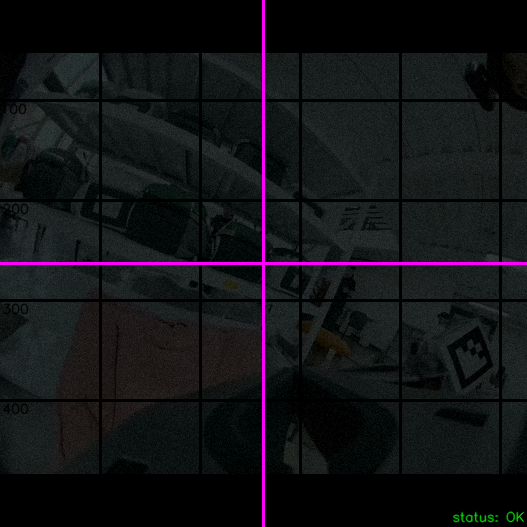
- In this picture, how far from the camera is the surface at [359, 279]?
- 415.5 cm
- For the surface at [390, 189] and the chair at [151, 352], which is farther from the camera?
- the surface at [390, 189]
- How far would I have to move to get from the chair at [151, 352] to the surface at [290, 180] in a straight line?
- 137.8 cm
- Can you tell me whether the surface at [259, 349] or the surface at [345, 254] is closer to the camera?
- the surface at [259, 349]
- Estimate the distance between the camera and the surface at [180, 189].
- 61.0 cm
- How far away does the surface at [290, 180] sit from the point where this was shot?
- 123.2 cm
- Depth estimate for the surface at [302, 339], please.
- 117.5 cm
